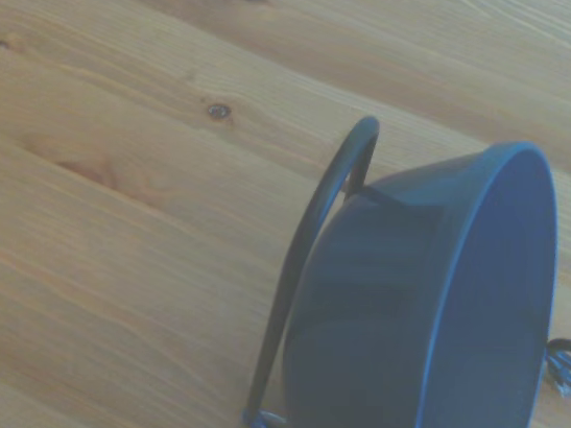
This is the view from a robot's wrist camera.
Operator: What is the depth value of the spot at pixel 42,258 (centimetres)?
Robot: 27.1cm.
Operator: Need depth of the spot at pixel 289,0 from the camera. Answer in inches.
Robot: 13.8in.
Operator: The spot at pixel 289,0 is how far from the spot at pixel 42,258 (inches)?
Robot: 7.4in.
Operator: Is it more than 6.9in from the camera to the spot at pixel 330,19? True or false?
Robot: True.
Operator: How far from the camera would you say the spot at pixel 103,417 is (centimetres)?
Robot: 24.5cm.
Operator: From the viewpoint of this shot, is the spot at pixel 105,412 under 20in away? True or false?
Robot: True.
